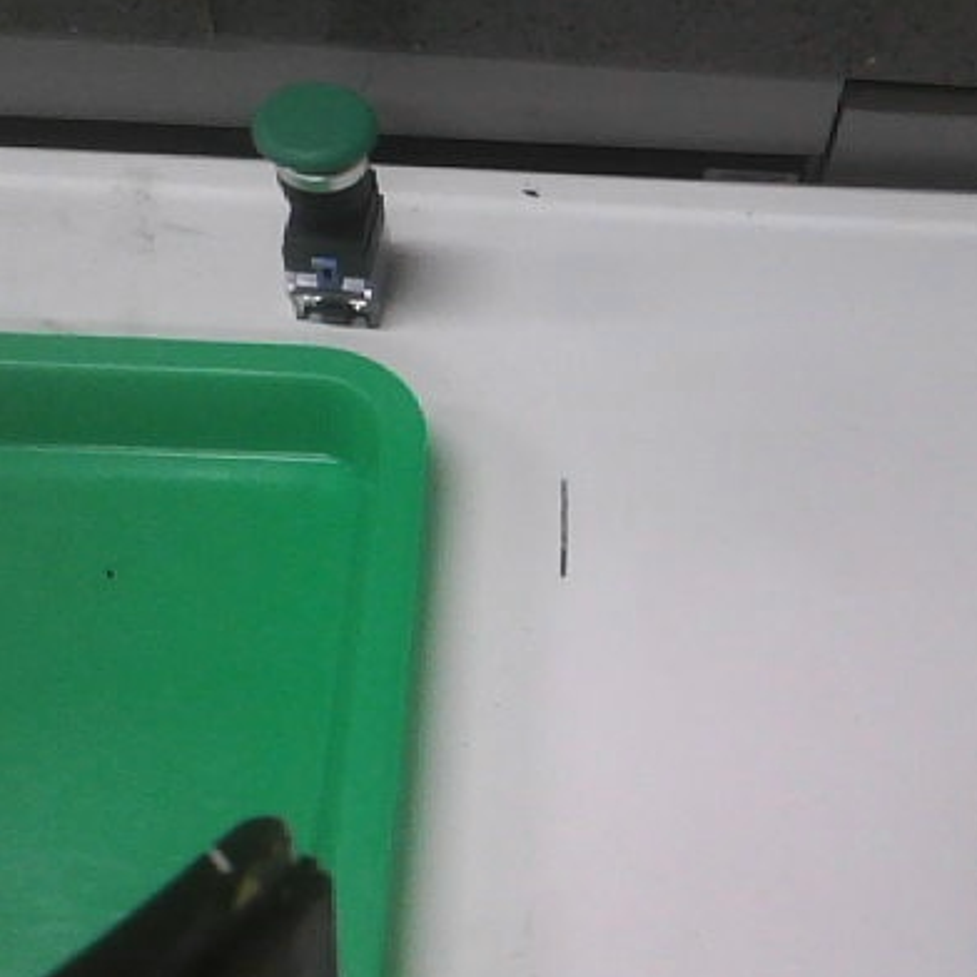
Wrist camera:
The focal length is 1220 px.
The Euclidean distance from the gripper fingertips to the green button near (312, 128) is 324 mm.
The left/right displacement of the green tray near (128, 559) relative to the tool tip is 156 mm left.
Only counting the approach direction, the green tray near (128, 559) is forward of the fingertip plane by 251 mm.
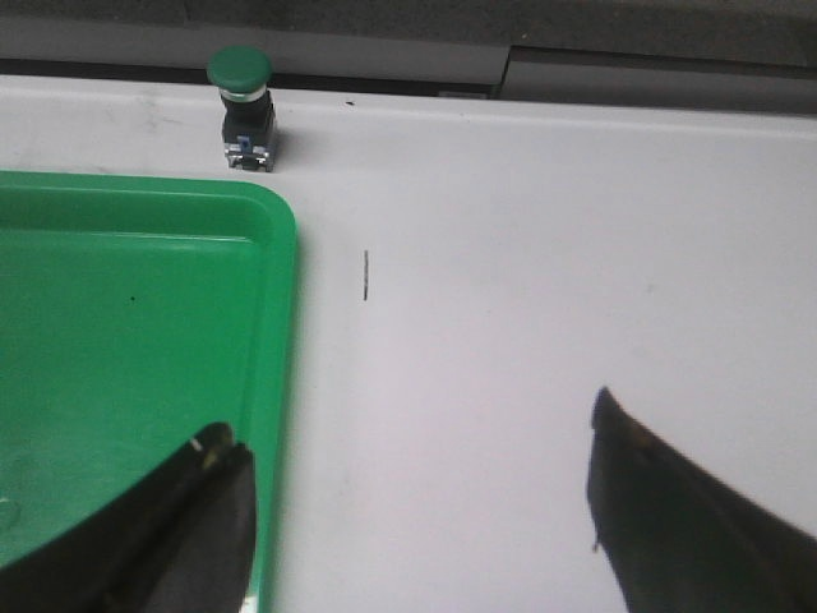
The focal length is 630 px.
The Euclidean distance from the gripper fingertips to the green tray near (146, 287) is 304 mm.
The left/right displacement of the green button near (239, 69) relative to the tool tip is 104 mm left.
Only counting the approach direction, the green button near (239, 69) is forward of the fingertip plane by 302 mm.
